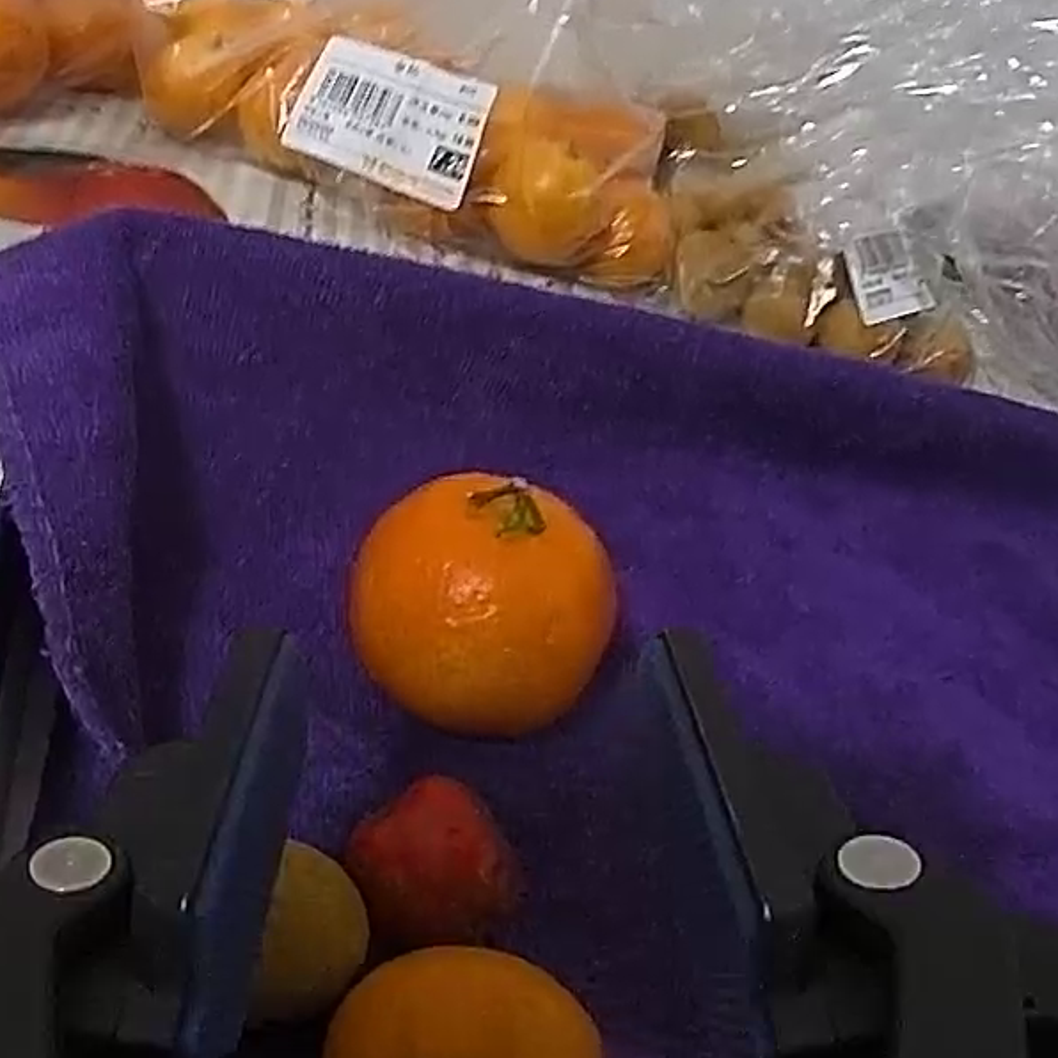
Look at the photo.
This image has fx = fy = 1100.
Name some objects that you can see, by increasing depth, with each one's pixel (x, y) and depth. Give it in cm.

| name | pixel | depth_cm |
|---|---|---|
| green-brown round fruit | [315, 938] | 12.3 |
| red fruit | [432, 867] | 13.2 |
| orange fruit | [480, 602] | 16.1 |
| orange fruit | [549, 203] | 30.0 |
| orange fruit | [267, 100] | 30.5 |
| orange fruit | [636, 249] | 31.8 |

